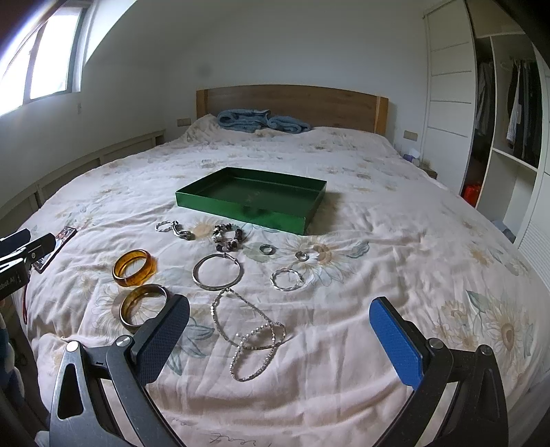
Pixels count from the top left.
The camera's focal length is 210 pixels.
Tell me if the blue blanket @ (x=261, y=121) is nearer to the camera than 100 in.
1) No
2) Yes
2
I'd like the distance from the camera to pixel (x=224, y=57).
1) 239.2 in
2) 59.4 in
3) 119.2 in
2
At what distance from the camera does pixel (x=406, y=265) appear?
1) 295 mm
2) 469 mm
1
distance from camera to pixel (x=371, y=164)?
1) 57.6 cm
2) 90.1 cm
2
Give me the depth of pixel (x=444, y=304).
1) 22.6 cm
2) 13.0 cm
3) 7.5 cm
1
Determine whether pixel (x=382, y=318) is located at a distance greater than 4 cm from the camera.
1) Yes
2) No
1
